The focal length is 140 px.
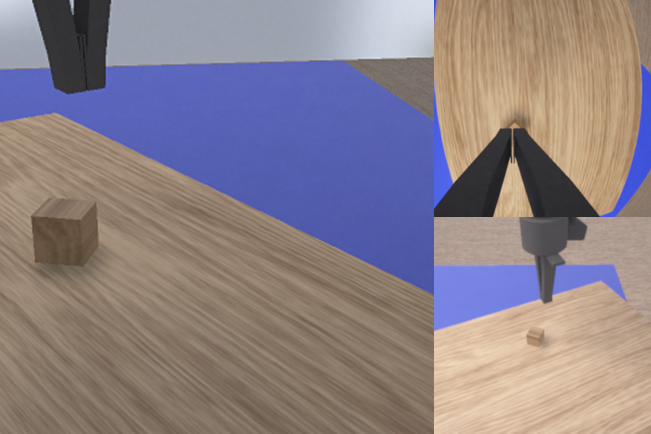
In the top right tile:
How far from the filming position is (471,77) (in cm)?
20.8

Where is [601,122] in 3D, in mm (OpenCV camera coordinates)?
(119, 27, 266)

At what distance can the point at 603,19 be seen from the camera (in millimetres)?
236

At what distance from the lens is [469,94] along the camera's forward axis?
0.21 m

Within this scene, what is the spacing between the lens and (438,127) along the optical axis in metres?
0.21

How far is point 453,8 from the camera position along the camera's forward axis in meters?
0.18

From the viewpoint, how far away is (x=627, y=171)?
31.0cm

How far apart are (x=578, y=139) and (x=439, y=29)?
1.094ft

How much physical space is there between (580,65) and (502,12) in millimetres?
165

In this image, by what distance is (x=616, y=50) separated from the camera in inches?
9.87

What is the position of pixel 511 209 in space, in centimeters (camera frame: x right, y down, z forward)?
(-5.7, 23.4, 26.5)

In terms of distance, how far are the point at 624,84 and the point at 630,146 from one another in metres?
0.15

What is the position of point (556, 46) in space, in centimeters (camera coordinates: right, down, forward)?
(2.8, -10.4, 22.7)

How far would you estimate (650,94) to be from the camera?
0.29 metres

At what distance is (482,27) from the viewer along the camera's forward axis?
0.649 ft
